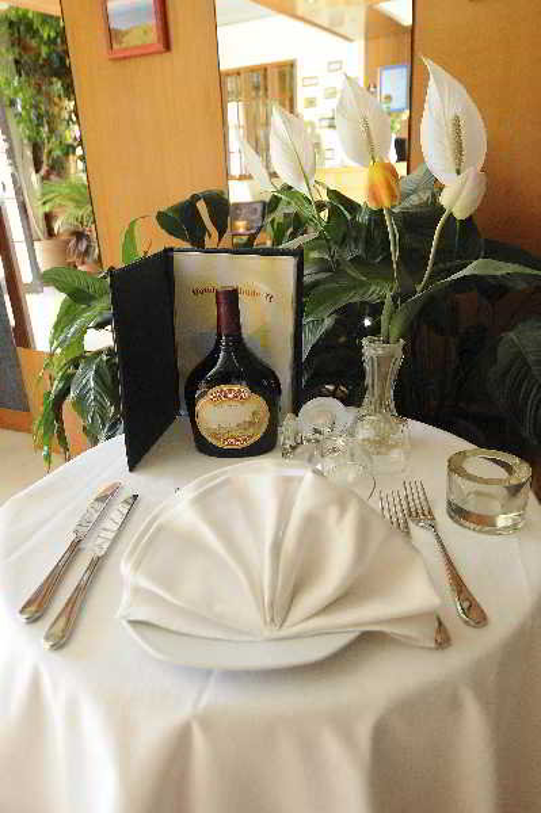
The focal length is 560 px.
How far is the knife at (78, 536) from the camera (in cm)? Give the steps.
Edge pixels: (118, 483), (25, 621)
Actual span across the view ≈ 18.0 cm
Apparent span = √((118 - 25)² + (621 - 483)²) = 166 px
Depth = focal length · actual span / apparent span = 560 · 18.0 / 166 = 60.7 cm
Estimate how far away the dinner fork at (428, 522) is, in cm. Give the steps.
Edge pixels: (407, 483), (477, 627)
Actual span across the view ≈ 15.9 cm
Apparent span = √((477 - 407)² + (627 - 483)²) = 160 px
Depth = focal length · actual span / apparent span = 560 · 15.9 / 160 = 55.6 cm
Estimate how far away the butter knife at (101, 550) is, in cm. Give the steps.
Edge pixels: (129, 493), (51, 650)
Actual span across the view ≈ 17.9 cm
Apparent span = √((129 - 51)² + (650 - 493)²) = 175 px
Depth = focal length · actual span / apparent span = 560 · 17.9 / 175 = 57.3 cm
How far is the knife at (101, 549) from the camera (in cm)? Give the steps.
Edge pixels: (130, 493), (52, 650)
Actual span across the view ≈ 18.0 cm
Apparent span = √((130 - 52)² + (650 - 493)²) = 175 px
Depth = focal length · actual span / apparent span = 560 · 18.0 / 175 = 57.6 cm
